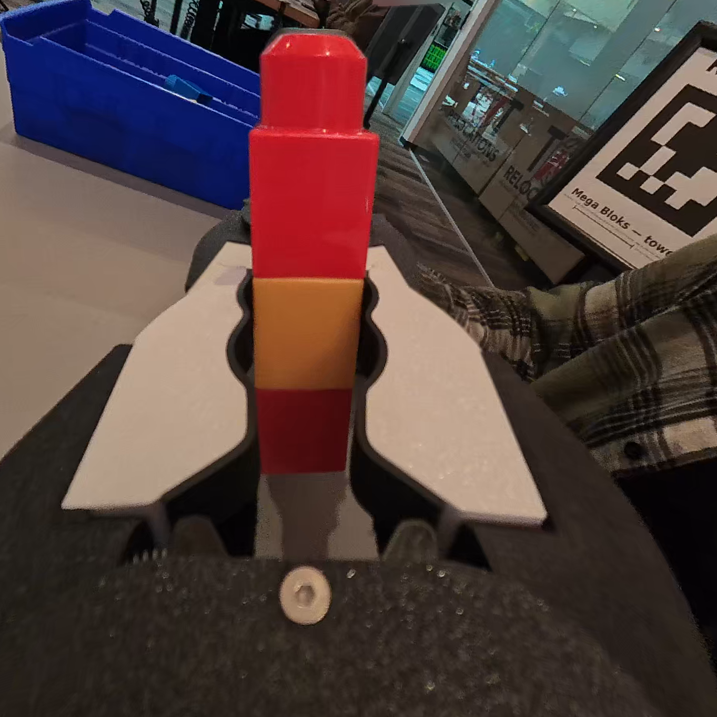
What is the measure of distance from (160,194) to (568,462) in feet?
1.493

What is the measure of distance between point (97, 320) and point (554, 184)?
694mm

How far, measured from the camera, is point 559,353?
450 millimetres

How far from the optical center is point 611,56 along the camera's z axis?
295.1cm

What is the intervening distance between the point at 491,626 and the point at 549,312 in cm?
44.8

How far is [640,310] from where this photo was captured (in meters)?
0.399

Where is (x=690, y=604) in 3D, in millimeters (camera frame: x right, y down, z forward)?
(190, 138, 298)

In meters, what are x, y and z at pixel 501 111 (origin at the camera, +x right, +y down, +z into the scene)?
(1.130, -2.048, 3.355)

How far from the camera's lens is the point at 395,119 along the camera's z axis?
470.3 cm

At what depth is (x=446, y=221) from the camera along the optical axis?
307.6 cm

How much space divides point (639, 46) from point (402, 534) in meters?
3.966

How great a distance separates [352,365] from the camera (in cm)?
12.8

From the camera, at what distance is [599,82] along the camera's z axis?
2.983 m

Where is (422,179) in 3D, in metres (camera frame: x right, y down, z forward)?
(0.528, -1.605, 3.587)

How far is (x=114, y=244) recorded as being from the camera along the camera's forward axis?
331 mm

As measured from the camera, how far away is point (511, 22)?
3.072 m
